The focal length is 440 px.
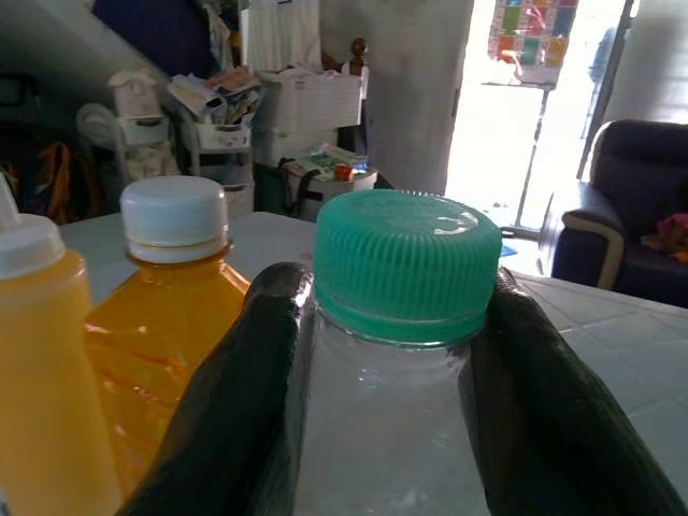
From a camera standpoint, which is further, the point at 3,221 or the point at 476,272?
the point at 3,221

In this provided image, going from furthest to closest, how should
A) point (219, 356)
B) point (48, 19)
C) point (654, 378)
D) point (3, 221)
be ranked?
point (48, 19)
point (654, 378)
point (3, 221)
point (219, 356)

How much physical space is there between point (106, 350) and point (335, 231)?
0.10 metres

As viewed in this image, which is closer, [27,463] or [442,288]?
[442,288]

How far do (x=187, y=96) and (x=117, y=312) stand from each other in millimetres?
1221

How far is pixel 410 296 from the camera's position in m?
0.06

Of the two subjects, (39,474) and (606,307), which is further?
(606,307)

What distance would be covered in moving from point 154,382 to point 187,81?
129.1 cm

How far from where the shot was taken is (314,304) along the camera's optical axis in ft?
0.25

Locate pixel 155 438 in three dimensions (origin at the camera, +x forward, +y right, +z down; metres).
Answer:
(0.141, -0.062, 0.060)

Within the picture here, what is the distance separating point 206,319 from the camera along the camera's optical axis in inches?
5.03

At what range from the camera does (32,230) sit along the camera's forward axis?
0.16 metres

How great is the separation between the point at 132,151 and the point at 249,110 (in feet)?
1.15

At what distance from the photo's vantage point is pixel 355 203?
0.248ft

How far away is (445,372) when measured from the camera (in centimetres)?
7.8

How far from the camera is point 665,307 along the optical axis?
518mm

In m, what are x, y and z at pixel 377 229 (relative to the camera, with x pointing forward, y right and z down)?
(0.065, 0.005, -0.003)

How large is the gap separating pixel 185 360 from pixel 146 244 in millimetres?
36

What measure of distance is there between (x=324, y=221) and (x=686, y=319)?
0.58 meters

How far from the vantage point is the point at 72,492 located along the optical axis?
196mm

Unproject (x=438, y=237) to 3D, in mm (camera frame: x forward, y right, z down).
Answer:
(64, 14, -2)

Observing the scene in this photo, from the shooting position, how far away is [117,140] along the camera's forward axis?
1151 millimetres

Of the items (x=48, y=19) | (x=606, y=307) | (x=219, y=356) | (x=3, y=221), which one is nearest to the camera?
(x=219, y=356)
